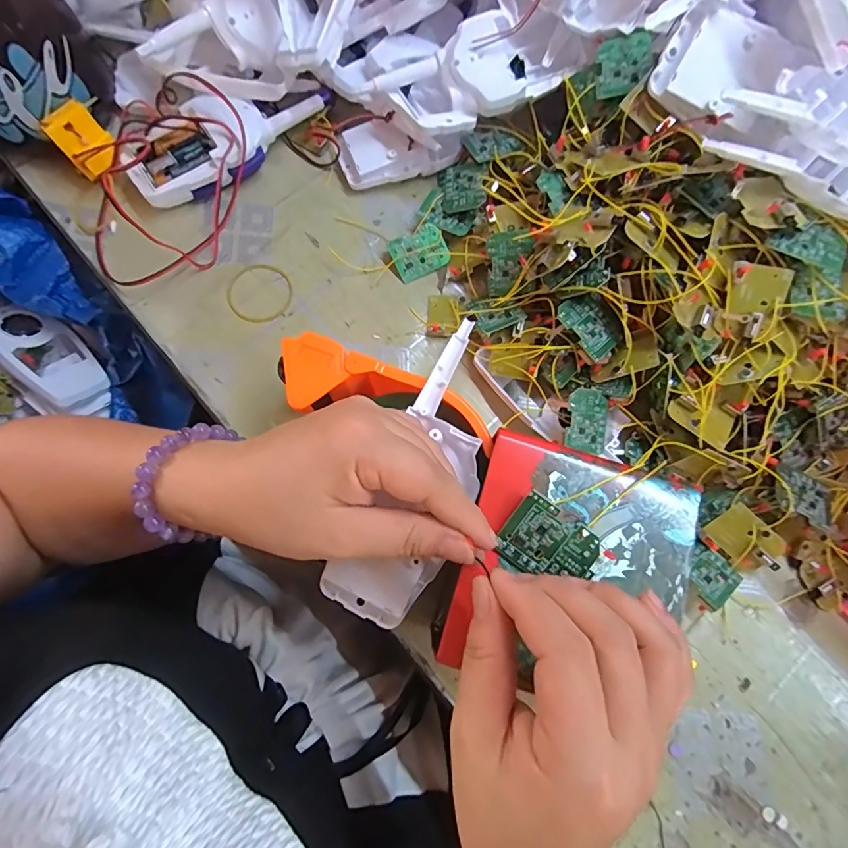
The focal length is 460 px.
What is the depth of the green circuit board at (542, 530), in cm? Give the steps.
Opposite edges: (508, 519), (591, 577)
True size ≈ 4.8 cm
Apparent size = √((591 − 508)² + (577 − 519)²) = 101 px
Depth = focal length × true size ÷ apparent size = 460 × 4.8 ÷ 101 = 21.9 cm
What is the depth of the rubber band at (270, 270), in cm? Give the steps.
Opposite edges: (226, 293), (293, 293)
True size ≈ 5.2 cm
Apparent size = 293 − 226 = 67 px
Depth = focal length × true size ÷ apparent size = 460 × 5.2 ÷ 67 = 35.7 cm
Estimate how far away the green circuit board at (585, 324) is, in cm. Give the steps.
Opposite edges: (565, 300), (610, 356)
True size ≈ 4.7 cm
Apparent size = √((610 − 565)² + (356 − 300)²) = 72 px
Depth = focal length × true size ÷ apparent size = 460 × 4.7 ÷ 72 = 30.0 cm
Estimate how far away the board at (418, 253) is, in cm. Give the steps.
Opposite edges: (393, 266), (445, 240)
True size ≈ 4.4 cm
Apparent size = √((445 − 393)² + (266 − 240)²) = 58 px
Depth = focal length × true size ÷ apparent size = 460 × 4.4 ÷ 58 = 34.9 cm
